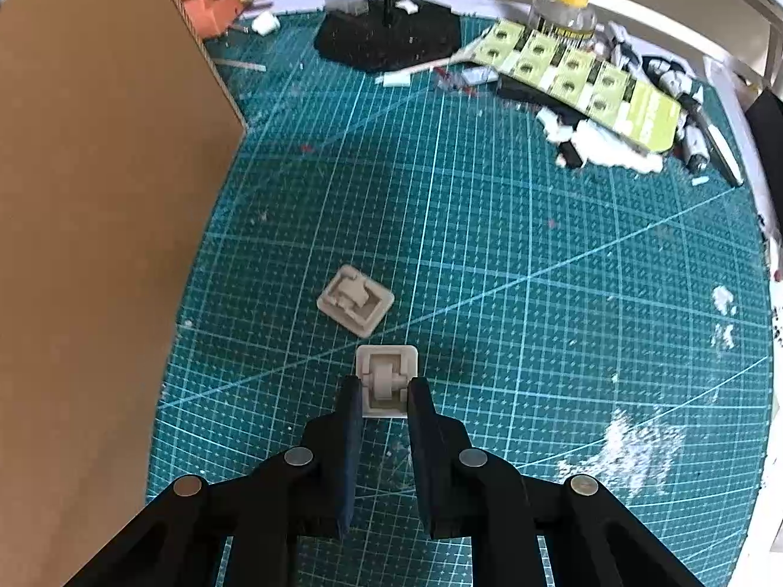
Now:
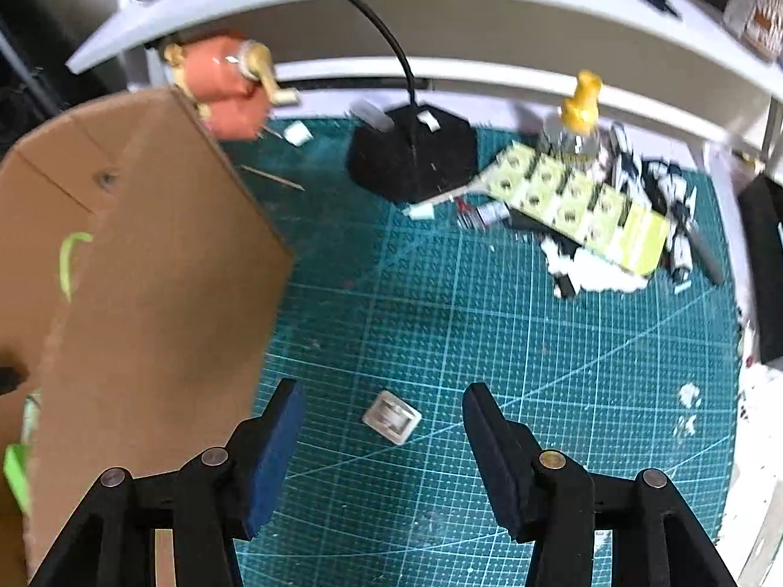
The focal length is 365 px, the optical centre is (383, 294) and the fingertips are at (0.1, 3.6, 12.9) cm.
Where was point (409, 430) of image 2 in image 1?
[377, 318]
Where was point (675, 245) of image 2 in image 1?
[687, 133]
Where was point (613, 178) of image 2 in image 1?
[613, 60]
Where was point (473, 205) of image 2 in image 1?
[456, 72]
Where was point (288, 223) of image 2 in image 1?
[246, 100]
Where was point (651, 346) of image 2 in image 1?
[675, 236]
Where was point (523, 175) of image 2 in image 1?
[512, 47]
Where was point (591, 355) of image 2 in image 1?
[609, 235]
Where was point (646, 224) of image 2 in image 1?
[655, 103]
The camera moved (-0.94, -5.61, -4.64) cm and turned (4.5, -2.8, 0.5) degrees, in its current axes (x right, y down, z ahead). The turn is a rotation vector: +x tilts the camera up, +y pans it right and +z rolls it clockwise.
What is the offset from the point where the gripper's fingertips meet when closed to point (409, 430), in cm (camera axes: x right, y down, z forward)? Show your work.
Match in image 1: (377, 318)
Lens distortion: too large to triangulate
Depth ≈ 20.0 cm
Right of the camera ≈ 1.5 cm
Down from the camera ≈ 7.8 cm
Offset = (right, down, depth) - fingertips = (1.5, 7.8, 20.0) - (0.1, 3.6, 12.9) = (1.4, 4.2, 7.1) cm
Between the fingers? no
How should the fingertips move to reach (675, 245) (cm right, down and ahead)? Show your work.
Match in image 1: (687, 133)
Lens distortion: too large to triangulate
Depth ≈ 19.8 cm
Right of the camera ≈ 20.9 cm
Down from the camera ≈ -3.6 cm
Offset = (right, down, depth) - fingertips = (20.9, -3.6, 19.8) - (0.1, 3.6, 12.9) = (20.8, -7.2, 6.9) cm
Between the fingers? no
